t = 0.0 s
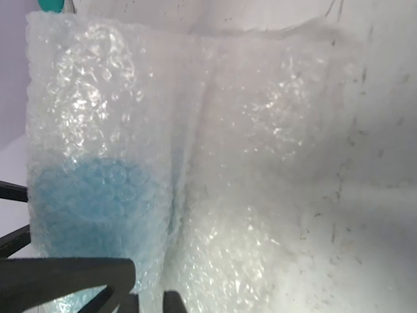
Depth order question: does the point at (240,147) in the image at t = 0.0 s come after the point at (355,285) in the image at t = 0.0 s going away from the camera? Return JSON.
{"estimate": true}
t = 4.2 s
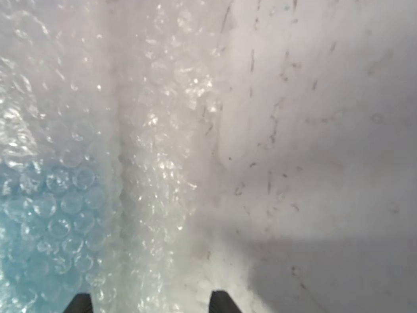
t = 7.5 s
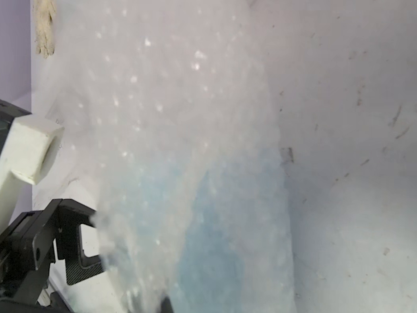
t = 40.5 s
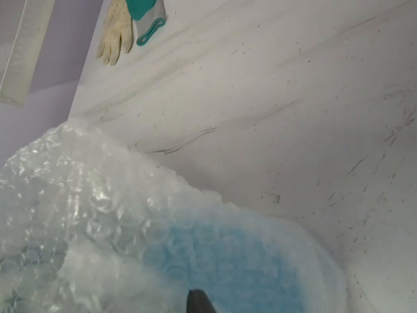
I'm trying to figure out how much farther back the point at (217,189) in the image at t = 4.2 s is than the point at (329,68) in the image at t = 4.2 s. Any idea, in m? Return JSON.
{"estimate_m": 0.023}
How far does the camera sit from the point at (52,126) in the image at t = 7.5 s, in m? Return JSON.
{"estimate_m": 0.140}
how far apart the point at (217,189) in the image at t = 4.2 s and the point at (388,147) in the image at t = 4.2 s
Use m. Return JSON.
{"estimate_m": 0.055}
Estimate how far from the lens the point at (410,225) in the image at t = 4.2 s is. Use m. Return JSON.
{"estimate_m": 0.086}
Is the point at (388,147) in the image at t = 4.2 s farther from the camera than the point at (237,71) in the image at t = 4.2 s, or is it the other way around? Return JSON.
{"estimate": "point at (237,71) in the image at t = 4.2 s"}
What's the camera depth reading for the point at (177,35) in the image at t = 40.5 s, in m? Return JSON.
{"estimate_m": 0.447}
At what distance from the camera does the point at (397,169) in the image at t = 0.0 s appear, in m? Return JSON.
{"estimate_m": 0.108}
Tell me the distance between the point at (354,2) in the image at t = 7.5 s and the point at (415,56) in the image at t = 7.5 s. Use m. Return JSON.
{"estimate_m": 0.036}
